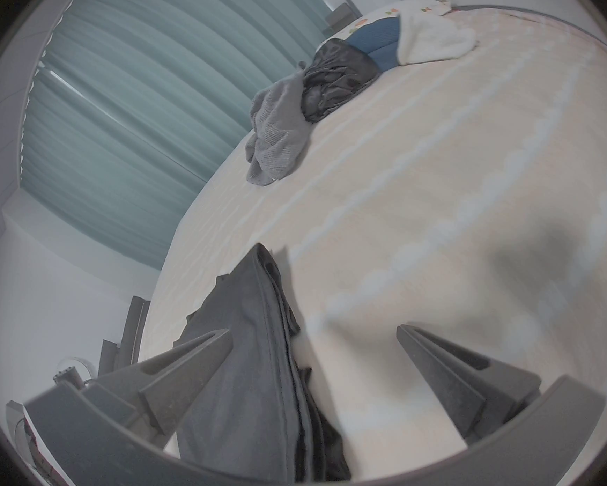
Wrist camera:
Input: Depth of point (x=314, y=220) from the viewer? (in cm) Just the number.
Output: 18.8
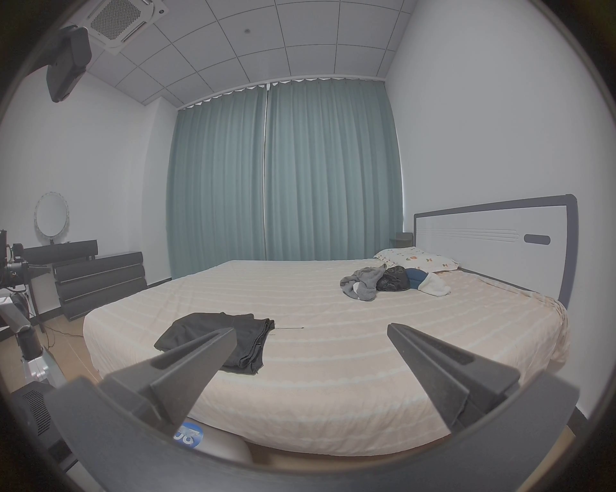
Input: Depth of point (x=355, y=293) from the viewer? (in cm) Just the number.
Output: 71.5
